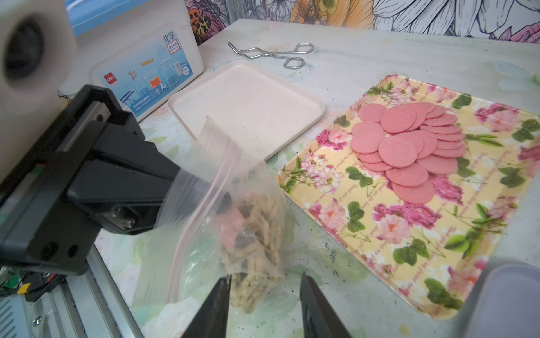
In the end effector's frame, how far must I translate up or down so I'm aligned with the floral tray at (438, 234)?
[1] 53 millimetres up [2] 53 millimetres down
2
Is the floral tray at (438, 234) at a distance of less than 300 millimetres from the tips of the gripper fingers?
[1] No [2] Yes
2
